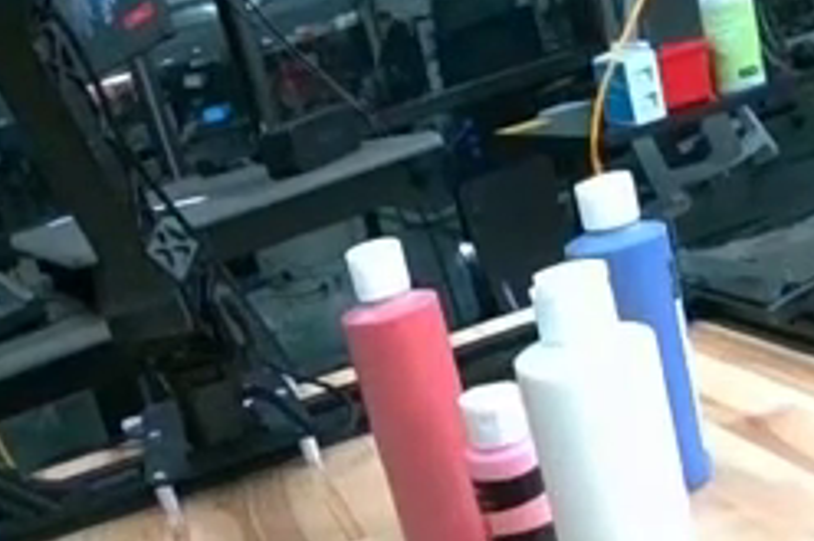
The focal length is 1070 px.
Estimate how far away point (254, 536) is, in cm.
66.2
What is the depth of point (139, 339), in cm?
72.8
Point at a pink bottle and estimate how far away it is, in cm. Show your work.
Position in the image: (395, 336)
Endpoints: (370, 413), (458, 389)
Span in pixels = √((458 - 370)² + (413 - 389)²) = 91 px
Real span ≈ 4.5 cm
Depth = focal length · real span / span in pixels = 1070 · 4.5 / 91 = 52.9 cm
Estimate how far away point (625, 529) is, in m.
0.374
